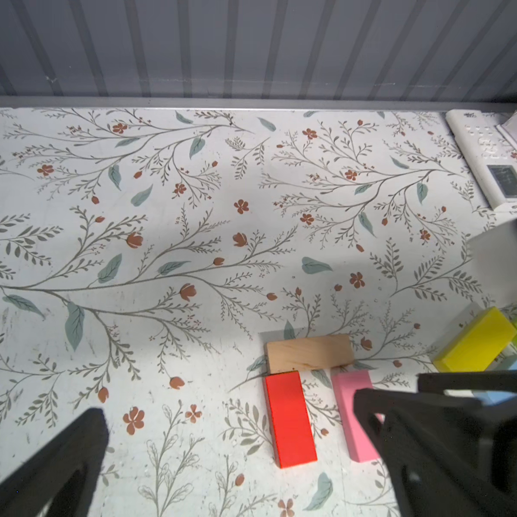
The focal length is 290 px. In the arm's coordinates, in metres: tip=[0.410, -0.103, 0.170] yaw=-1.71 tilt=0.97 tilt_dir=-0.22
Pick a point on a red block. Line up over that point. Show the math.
Red block: pixel (284, 388)
Going straight down, the gripper lands at: (218, 424)
Gap right in the picture ~ 0.051 m
Gap up in the picture ~ 0.023 m
Picture right, in the arm's axes = (cos(yaw), sin(yaw)) = (cos(-1.71), sin(-1.71)) = (-0.139, -0.990)
Picture up, in the arm's axes = (-sin(yaw), cos(yaw)) = (0.990, -0.139)
Move = gap right * picture right + gap up * picture up = 0.051 * (-0.139, -0.990) + 0.023 * (0.990, -0.139) = (0.016, -0.054) m
Goal = tip + move = (0.410, -0.103) + (0.016, -0.054) = (0.426, -0.157) m
Distance to move = sqrt(0.016**2 + (-0.054)**2) = 0.056 m
Already lined up (within 0.02 m)? 0.056 >= 0.02, so no
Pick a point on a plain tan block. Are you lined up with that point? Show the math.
Plain tan block: pixel (301, 354)
Going straight down, the gripper lands at: (218, 424)
Gap right in the picture ~ 0.068 m
Gap up in the picture ~ 0.049 m
Picture right, in the arm's axes = (cos(yaw), sin(yaw)) = (cos(-1.71), sin(-1.71)) = (-0.139, -0.990)
Picture up, in the arm's axes = (-sin(yaw), cos(yaw)) = (0.990, -0.139)
Move = gap right * picture right + gap up * picture up = 0.068 * (-0.139, -0.990) + 0.049 * (0.990, -0.139) = (0.039, -0.074) m
Goal = tip + move = (0.410, -0.103) + (0.039, -0.074) = (0.449, -0.177) m
Distance to move = sqrt(0.039**2 + (-0.074)**2) = 0.084 m
Lined up (within 0.02 m)? 0.084 >= 0.02, so no
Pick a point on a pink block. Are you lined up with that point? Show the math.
Pink block: pixel (342, 379)
Going straight down, the gripper lands at: (218, 424)
Gap right in the picture ~ 0.101 m
Gap up in the picture ~ 0.031 m
Picture right, in the arm's axes = (cos(yaw), sin(yaw)) = (cos(-1.71), sin(-1.71)) = (-0.139, -0.990)
Picture up, in the arm's axes = (-sin(yaw), cos(yaw)) = (0.990, -0.139)
Move = gap right * picture right + gap up * picture up = 0.101 * (-0.139, -0.990) + 0.031 * (0.990, -0.139) = (0.017, -0.104) m
Goal = tip + move = (0.410, -0.103) + (0.017, -0.104) = (0.427, -0.207) m
Distance to move = sqrt(0.017**2 + (-0.104)**2) = 0.105 m
Lined up (within 0.02 m)? 0.105 >= 0.02, so no
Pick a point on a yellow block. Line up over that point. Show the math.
Yellow block: pixel (485, 336)
Going straight down, the gripper lands at: (218, 424)
Gap right in the picture ~ 0.248 m
Gap up in the picture ~ 0.068 m
Picture right, in the arm's axes = (cos(yaw), sin(yaw)) = (cos(-1.71), sin(-1.71)) = (-0.139, -0.990)
Picture up, in the arm's axes = (-sin(yaw), cos(yaw)) = (0.990, -0.139)
Move = gap right * picture right + gap up * picture up = 0.248 * (-0.139, -0.990) + 0.068 * (0.990, -0.139) = (0.033, -0.255) m
Goal = tip + move = (0.410, -0.103) + (0.033, -0.255) = (0.443, -0.358) m
Distance to move = sqrt(0.033**2 + (-0.255)**2) = 0.257 m
Already lined up (within 0.02 m)? 0.257 >= 0.02, so no
